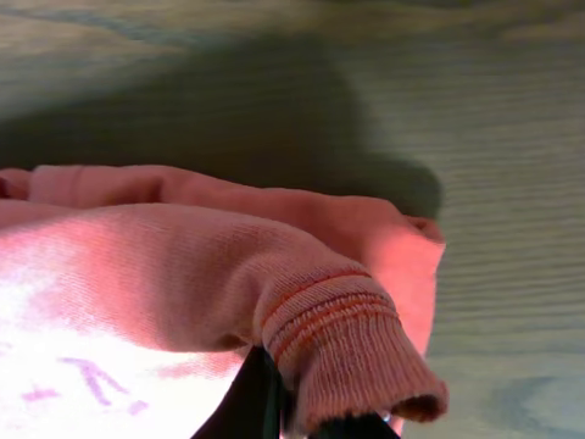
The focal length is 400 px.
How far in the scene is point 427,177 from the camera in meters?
0.19

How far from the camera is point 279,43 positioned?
17.3 centimetres

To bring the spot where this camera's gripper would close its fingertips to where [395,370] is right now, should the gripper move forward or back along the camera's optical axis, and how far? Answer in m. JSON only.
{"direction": "back", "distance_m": 0.022}

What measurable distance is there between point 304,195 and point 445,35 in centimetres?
9.4

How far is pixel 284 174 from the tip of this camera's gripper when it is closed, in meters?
0.11

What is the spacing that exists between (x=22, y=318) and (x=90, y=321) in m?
0.03

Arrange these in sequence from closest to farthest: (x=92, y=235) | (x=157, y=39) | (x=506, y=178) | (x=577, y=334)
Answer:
(x=92, y=235)
(x=157, y=39)
(x=506, y=178)
(x=577, y=334)

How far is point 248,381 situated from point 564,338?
0.725 feet

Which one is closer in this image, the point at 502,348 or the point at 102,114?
the point at 102,114

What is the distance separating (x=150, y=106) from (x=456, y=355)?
20.5 cm

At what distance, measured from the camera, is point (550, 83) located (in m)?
0.18

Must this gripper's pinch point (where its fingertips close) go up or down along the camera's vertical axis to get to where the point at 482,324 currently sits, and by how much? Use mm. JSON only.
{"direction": "down", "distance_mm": 23}

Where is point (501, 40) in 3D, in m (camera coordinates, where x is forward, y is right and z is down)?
(0.174, 0.093, -0.079)

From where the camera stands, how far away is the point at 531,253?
203 millimetres

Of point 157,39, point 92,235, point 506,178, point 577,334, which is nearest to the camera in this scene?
point 92,235

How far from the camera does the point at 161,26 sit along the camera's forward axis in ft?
0.56

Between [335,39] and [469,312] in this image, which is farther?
[469,312]

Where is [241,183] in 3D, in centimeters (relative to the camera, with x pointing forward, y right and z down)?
(19.0, -2.4, -1.7)

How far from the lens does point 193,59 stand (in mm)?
174

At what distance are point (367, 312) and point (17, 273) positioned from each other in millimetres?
122

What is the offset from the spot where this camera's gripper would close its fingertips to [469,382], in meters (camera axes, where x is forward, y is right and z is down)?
(0.129, 0.102, 0.058)

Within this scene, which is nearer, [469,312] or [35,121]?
[35,121]

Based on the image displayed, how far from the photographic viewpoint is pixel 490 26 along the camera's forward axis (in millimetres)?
173

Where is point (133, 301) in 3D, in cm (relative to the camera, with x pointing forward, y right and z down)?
(12.6, -5.1, 2.6)

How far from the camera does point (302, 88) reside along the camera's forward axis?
0.18 metres

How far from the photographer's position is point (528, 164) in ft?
0.62

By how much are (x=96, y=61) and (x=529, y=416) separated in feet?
0.98
